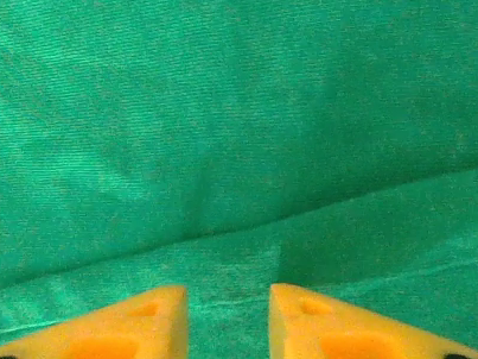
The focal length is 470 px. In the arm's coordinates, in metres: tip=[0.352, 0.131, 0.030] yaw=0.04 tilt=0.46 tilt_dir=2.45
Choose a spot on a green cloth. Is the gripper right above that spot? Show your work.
Green cloth: at (225, 75)
Going straight down, the gripper lands at: (239, 290)
Error right in the picture ≈ -0.003 m
Error up in the picture ≈ 0.046 m
Picture right, in the arm's axes = (cos(yaw), sin(yaw)) = (cos(0.04), sin(0.04)) = (0.999, 0.040)
Picture up, in the arm's axes = (-sin(yaw), cos(yaw)) = (-0.040, 0.999)
Move = error right · picture right + error up · picture up = -0.003 · (0.999, 0.040) + 0.046 · (-0.040, 0.999) = (-0.005, 0.046) m
Target = tip + move = (0.352, 0.131) + (-0.005, 0.046) = (0.347, 0.177) m
Length of the move = √((-0.005)² + 0.046²) = 0.046 m
Lined up (within 0.02 m)? 0.046 ≥ 0.02, so no
